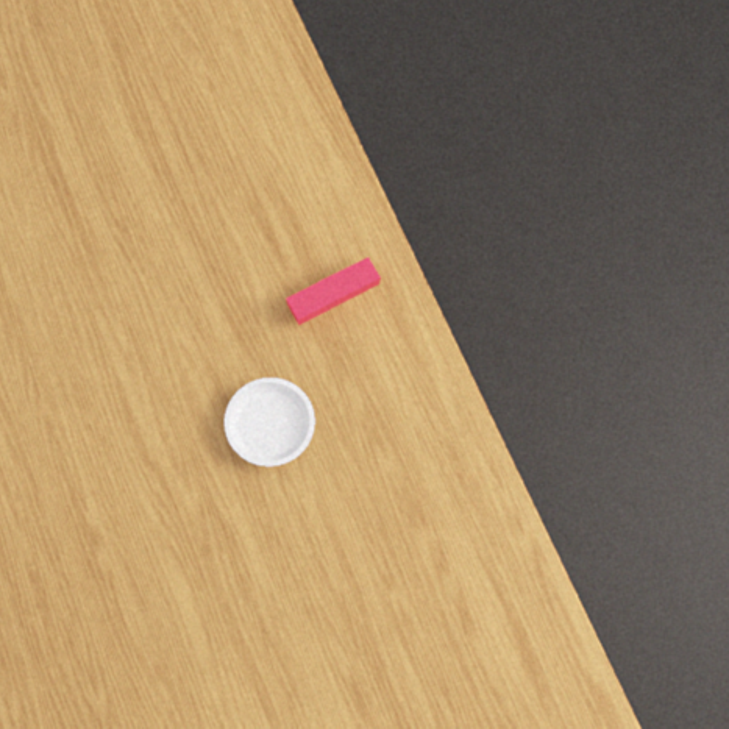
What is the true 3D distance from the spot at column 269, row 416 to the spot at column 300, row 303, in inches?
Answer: 4.5 inches
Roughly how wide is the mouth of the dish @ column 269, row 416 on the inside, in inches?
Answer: 3.0 inches
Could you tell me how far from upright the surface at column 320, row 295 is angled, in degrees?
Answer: 89°
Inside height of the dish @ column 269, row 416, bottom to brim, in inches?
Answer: 0.4 inches
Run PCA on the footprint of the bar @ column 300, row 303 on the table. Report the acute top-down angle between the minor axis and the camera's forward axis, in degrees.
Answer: 29°
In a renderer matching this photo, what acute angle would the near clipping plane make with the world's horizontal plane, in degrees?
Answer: 15°
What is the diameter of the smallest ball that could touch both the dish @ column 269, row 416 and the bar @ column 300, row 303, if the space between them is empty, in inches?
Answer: 2.4 inches
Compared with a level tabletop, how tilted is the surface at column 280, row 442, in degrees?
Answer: 0°
